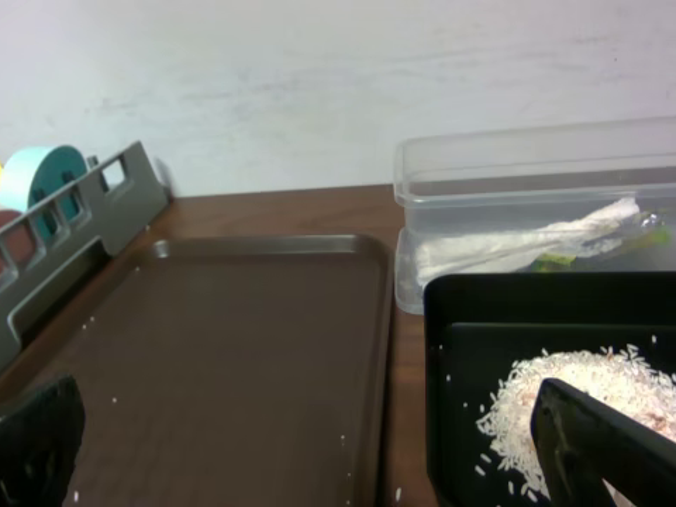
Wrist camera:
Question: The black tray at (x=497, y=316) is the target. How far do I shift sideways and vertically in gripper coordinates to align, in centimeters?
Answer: right: 14.7, down: 11.7

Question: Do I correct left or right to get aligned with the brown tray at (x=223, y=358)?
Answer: left

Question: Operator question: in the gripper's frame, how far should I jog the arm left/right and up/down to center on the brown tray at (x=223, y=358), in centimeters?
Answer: left: 6.4, down: 15.7

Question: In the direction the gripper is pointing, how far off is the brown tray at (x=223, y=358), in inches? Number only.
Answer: 8.8

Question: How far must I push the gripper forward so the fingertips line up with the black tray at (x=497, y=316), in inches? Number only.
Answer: 8.8

